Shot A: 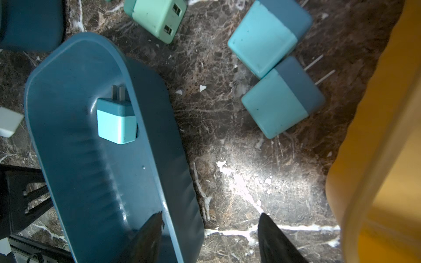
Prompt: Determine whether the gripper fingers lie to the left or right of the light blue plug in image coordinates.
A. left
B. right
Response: B.

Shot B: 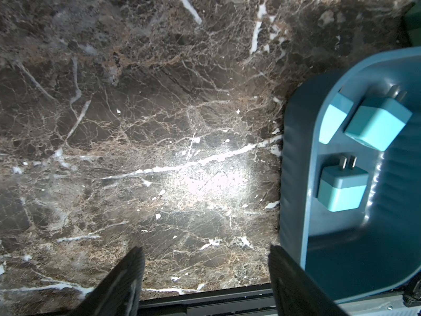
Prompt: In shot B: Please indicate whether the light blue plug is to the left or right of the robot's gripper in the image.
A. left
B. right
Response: B.

